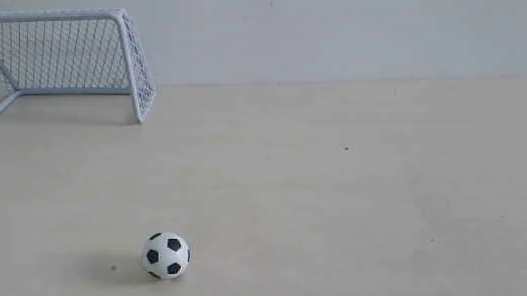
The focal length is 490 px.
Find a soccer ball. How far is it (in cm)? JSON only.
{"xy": [167, 255], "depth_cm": 35.4}
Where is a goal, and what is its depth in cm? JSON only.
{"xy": [52, 63], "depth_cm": 65.0}
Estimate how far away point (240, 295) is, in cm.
36.1
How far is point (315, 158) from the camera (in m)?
0.505
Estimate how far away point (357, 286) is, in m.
0.361
